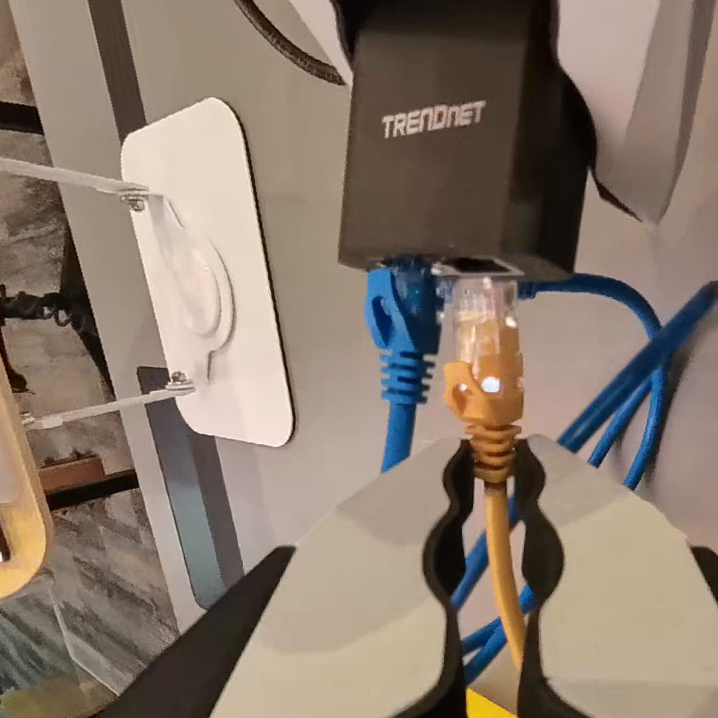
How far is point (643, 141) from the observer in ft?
0.367

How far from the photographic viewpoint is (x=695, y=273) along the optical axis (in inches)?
8.90

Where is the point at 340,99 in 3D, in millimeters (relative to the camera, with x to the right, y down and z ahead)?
(-3, -132, 367)

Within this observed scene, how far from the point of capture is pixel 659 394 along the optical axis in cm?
23.1

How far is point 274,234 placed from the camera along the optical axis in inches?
17.05

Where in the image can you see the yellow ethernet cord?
[501, 551]

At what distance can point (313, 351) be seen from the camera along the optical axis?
16.70 inches

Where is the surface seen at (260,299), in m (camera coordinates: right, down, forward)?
(-0.061, -0.035, 0.452)

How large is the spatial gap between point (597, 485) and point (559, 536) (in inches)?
0.67

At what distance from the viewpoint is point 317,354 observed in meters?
0.421

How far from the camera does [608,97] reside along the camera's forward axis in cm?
10.6

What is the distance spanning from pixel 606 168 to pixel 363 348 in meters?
0.272

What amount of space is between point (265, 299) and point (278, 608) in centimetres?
37.7

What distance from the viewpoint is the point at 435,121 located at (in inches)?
4.91
